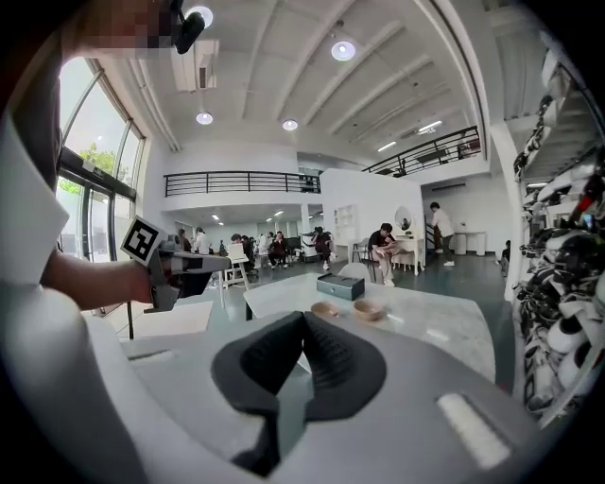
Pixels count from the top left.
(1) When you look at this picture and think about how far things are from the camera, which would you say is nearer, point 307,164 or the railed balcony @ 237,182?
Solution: The railed balcony @ 237,182
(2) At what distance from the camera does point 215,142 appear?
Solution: 14.9 ft
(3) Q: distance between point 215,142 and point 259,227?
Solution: 15.1 ft
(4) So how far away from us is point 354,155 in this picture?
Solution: 23.2 ft
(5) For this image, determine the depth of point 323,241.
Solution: 14.9 ft
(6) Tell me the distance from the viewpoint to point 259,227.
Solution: 25.0 ft
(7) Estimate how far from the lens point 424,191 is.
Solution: 14.0 ft
